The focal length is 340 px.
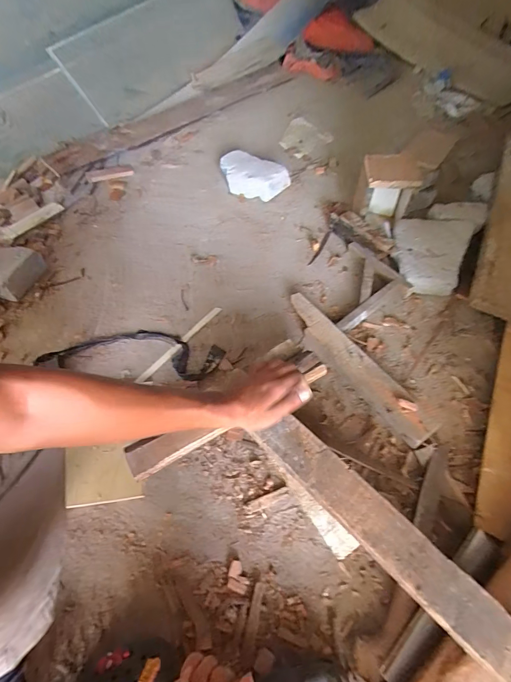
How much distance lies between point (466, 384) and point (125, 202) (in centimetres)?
105.3

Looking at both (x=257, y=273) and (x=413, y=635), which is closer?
(x=413, y=635)

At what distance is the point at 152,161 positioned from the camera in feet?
3.929

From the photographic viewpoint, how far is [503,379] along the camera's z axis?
2.182ft

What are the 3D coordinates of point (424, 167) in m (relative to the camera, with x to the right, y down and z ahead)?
(0.491, -0.504, 0.973)

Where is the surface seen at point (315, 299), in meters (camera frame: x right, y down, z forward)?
(0.147, -0.102, 0.823)

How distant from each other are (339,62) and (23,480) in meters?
1.900

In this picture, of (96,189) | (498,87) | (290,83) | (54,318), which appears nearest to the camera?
(54,318)

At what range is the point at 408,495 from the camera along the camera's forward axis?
57.5cm

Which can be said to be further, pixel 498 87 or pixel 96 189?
pixel 498 87

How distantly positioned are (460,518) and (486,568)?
0.071m

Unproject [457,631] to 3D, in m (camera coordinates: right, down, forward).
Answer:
(0.237, 0.340, 0.393)

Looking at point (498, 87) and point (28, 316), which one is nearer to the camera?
point (28, 316)

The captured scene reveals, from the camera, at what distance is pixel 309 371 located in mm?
605

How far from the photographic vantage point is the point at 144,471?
53.7 cm

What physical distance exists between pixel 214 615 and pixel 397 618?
26.7 cm

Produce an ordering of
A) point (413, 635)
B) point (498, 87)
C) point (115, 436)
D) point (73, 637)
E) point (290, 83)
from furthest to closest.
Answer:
point (290, 83)
point (498, 87)
point (73, 637)
point (413, 635)
point (115, 436)

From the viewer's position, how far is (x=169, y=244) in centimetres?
95.5

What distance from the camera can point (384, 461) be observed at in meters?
0.608

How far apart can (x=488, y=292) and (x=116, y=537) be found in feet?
2.840

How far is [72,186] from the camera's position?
1.110 metres

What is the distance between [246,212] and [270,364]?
643 mm

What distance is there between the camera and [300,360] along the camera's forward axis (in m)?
0.618
